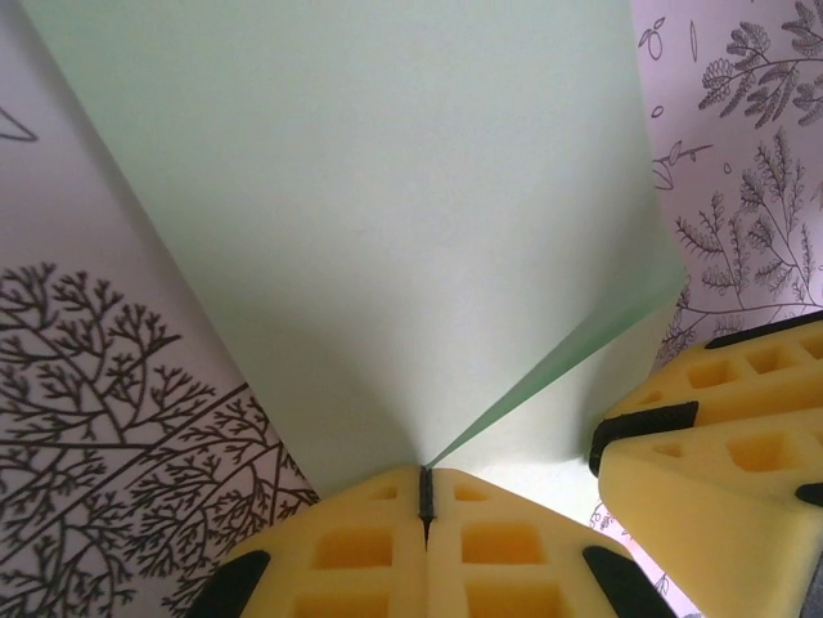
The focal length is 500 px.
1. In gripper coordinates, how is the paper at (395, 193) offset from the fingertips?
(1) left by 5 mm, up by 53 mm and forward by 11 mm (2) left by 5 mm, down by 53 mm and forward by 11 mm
1
